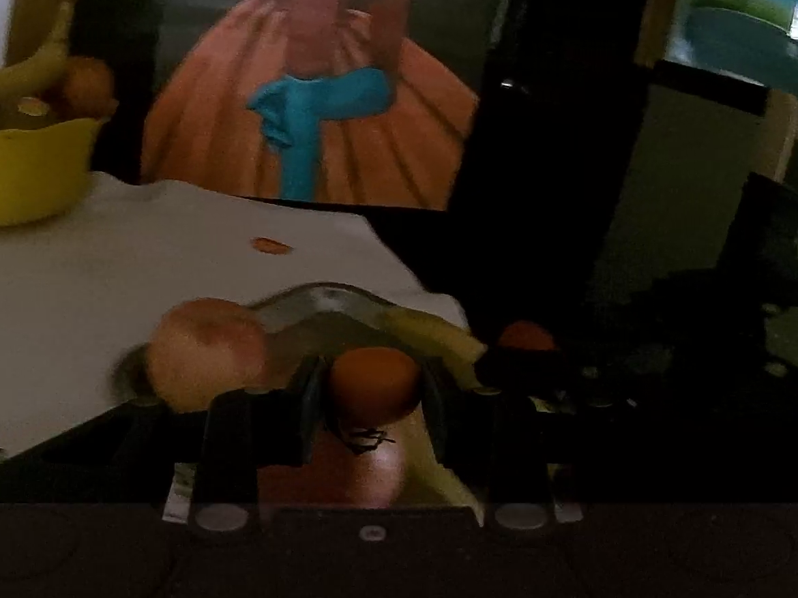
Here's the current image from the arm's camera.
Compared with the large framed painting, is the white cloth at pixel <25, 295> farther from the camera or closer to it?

closer

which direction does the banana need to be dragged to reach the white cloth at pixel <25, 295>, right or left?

left

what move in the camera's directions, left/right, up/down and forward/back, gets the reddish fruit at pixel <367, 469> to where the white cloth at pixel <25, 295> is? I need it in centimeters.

left by 23.4, then up by 4.3, then forward by 12.5

